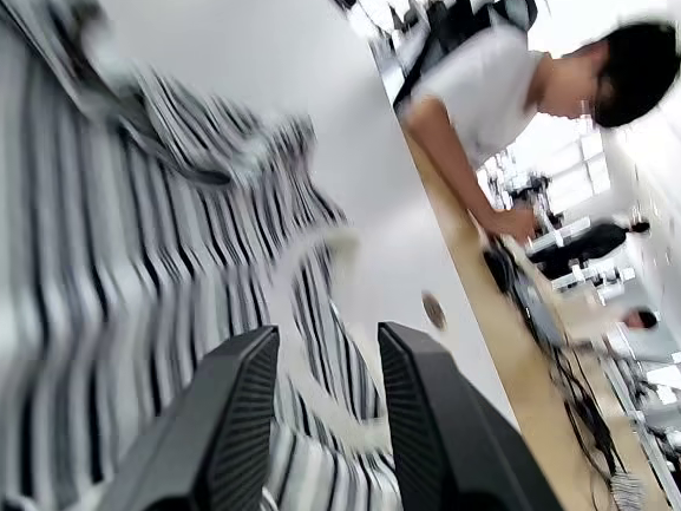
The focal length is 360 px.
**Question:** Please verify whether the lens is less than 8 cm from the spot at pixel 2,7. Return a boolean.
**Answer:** False

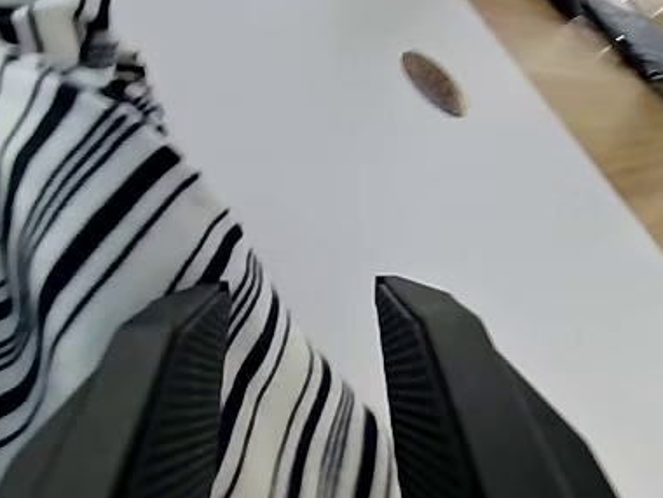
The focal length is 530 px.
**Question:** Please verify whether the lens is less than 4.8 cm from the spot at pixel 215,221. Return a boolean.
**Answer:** False

